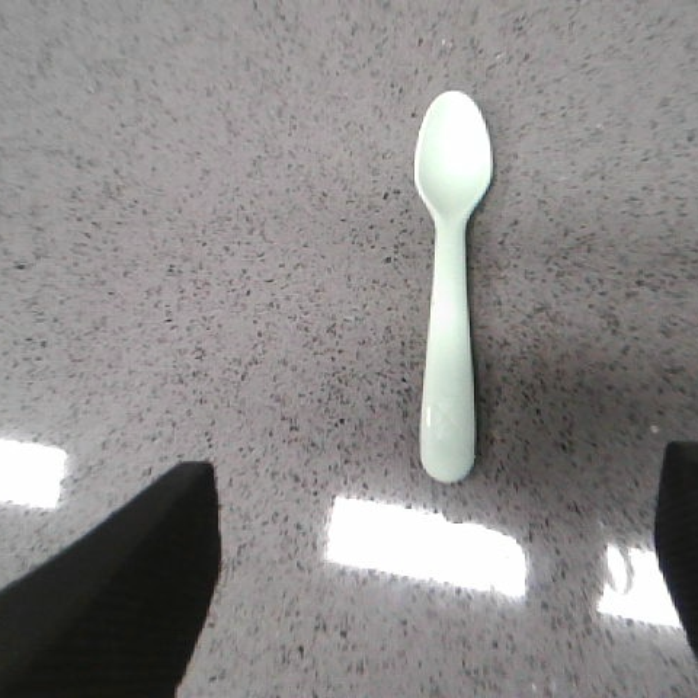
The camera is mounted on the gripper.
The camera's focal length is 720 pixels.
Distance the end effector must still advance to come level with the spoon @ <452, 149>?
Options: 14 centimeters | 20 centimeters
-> 20 centimeters
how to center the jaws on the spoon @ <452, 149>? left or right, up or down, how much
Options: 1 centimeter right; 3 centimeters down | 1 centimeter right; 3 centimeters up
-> 1 centimeter right; 3 centimeters up
